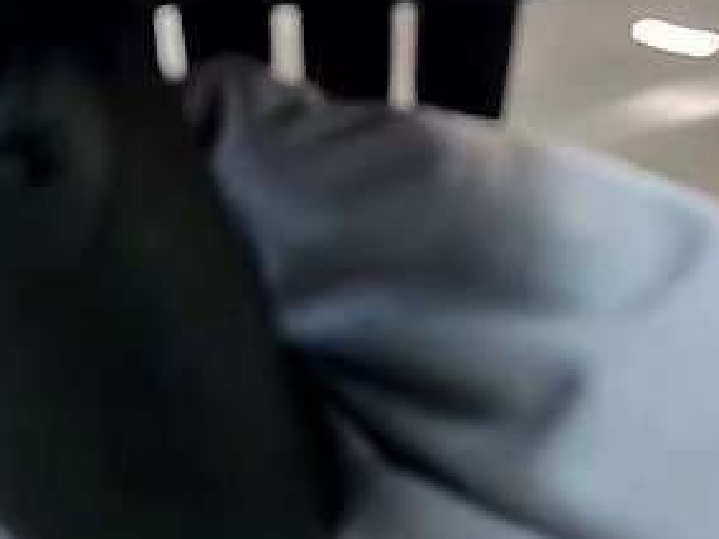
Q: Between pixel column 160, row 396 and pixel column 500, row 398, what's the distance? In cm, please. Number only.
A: 3.2
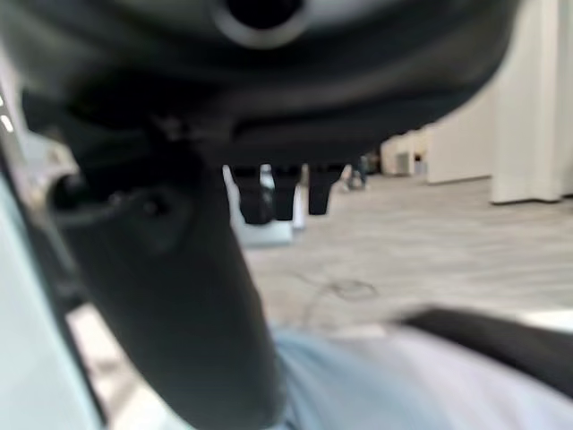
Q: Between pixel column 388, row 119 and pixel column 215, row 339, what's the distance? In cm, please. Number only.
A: 6.9
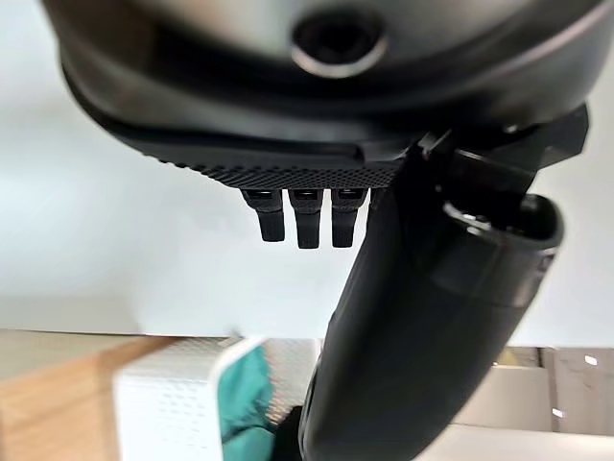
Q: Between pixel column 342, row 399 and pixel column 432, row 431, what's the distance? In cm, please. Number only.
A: 2.1
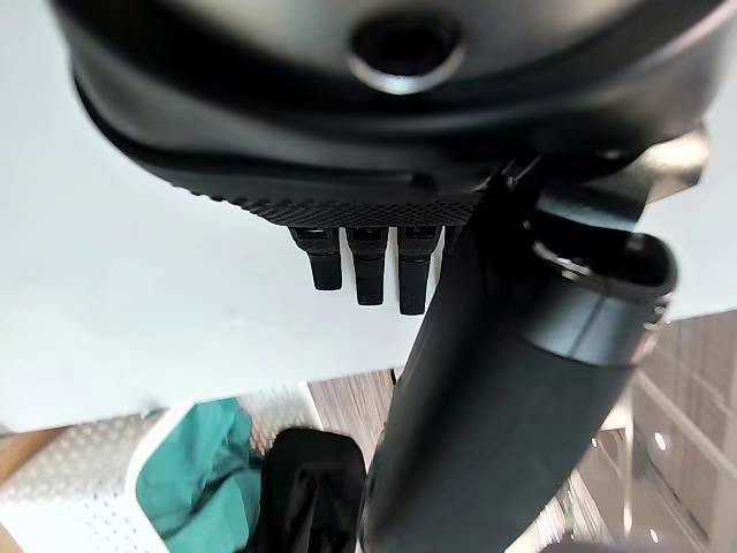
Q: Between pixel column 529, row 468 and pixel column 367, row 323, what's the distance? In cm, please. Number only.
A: 16.8
